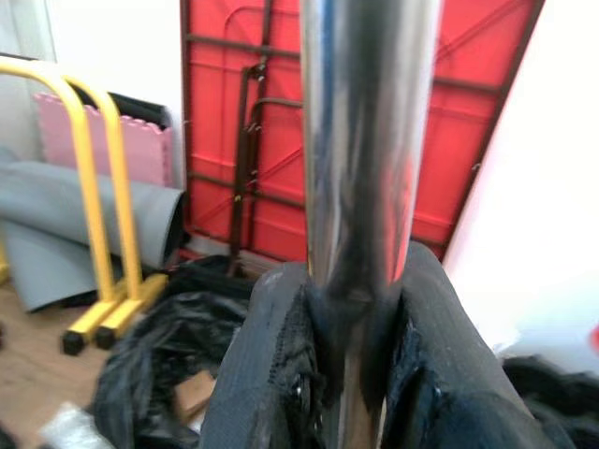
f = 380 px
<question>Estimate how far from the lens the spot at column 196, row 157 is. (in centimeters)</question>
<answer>Roughly 125.8 cm.</answer>
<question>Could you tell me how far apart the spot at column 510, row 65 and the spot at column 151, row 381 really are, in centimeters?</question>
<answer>The distance is about 105.6 cm.</answer>
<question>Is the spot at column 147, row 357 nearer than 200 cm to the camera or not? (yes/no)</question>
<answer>yes</answer>
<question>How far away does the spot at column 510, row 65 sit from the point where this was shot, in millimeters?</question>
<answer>Approximately 856 mm.</answer>
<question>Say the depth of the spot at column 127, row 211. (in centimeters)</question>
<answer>The spot at column 127, row 211 sits about 111.4 cm away.</answer>
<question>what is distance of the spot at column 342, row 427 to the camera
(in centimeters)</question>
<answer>It's about 8.1 cm away.</answer>
